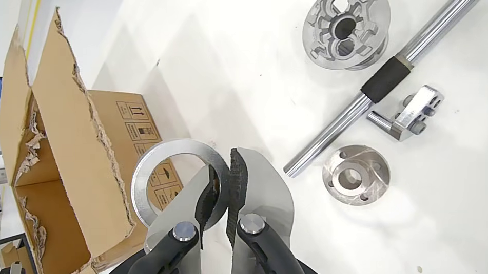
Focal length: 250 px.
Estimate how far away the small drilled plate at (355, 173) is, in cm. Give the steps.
Actual span ≈ 5.6 cm
Edges: (334, 153), (379, 197)
Apparent span = √((379 - 334)² + (197 - 153)²) = 63 px
Depth = focal length × actual span / apparent span = 250 × 5.6 / 63 = 22.2 cm
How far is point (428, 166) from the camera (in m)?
0.187
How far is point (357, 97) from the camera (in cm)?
20.3
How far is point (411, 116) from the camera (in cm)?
17.2
